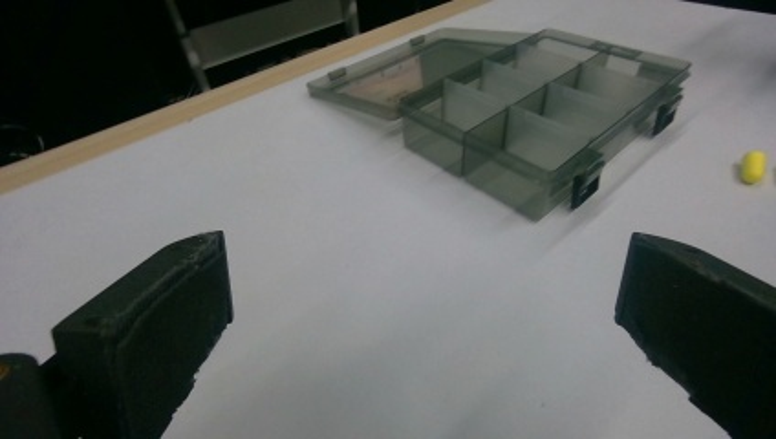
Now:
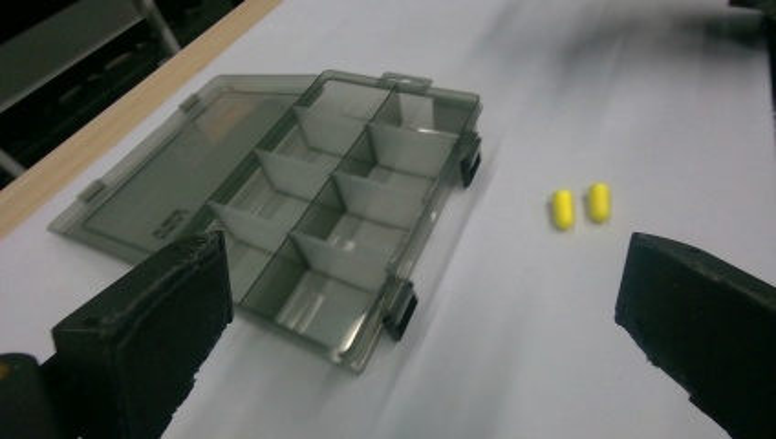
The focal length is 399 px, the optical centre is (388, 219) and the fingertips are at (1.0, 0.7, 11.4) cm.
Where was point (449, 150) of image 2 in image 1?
[654, 90]
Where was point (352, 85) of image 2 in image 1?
[565, 43]
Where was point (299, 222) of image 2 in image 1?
[518, 102]
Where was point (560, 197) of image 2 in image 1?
[753, 156]
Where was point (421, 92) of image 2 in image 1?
[631, 57]
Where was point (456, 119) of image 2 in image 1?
[661, 78]
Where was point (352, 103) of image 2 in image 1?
[564, 52]
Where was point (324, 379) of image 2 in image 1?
[503, 218]
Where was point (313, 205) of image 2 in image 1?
[530, 97]
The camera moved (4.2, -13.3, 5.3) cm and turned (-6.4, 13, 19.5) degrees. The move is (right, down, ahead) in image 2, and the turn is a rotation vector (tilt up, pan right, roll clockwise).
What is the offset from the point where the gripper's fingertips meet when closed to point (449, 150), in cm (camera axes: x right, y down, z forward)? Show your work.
Match in image 1: (654, 90)
Lens distortion: small
Without the rotation = (654, 90) rotated by (6.4, -13, -19.5) degrees = (490, -8)
Shift in y = -8 - 150 = -158 px
Pixels from centre = -8 - 219 = -227 px
Depth = (focal length * move down - pixels from centre * move ahead) / shift = (399 * (-13.3) - (-227) * 5.3) / (-158) = (-5306.7 - (-1203.1)) / (-158) = -4103.6 / (-158) = 26.0 cm
Right of the camera = (x - centre x) * depth / focal length = (449 - 388) * 26.0 / 399 = 4.0 cm
Down from the camera = (y - centre y) * depth / focal length = (150 - 219) * 26.0 / 399 = -4.5 cm
Offset = (right, down, depth) - fingertips = (4.0, -4.5, 26.0) - (1.0, 0.7, 11.4) = (3.0, -5.2, 14.6) cm
If I closed now, would that point be between the fingertips? no
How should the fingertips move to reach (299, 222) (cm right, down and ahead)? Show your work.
Match in image 1: (518, 102)
Lens distortion: small
Without the rotation = (518, 102) rotated by (6.4, -13, -19.5) degrees = (375, 35)
Shift in y = 35 - 222 = -187 px
Pixels from centre = 35 - 219 = -184 px
Depth = (focal length * move down - pixels from centre * move ahead) / shift = (399 * (-13.3) - (-184) * 5.3) / (-187) = (-5306.7 - (-975.2)) / (-187) = -4331.5 / (-187) = 23.2 cm
Right of the camera = (x - centre x) * depth / focal length = (299 - 388) * 23.2 / 399 = -5.2 cm
Down from the camera = (y - centre y) * depth / focal length = (222 - 219) * 23.2 / 399 = 0.2 cm
Offset = (right, down, depth) - fingertips = (-5.2, 0.2, 23.2) - (1.0, 0.7, 11.4) = (-6.2, -0.5, 11.8) cm
If I closed now, would that point be between the fingertips? no
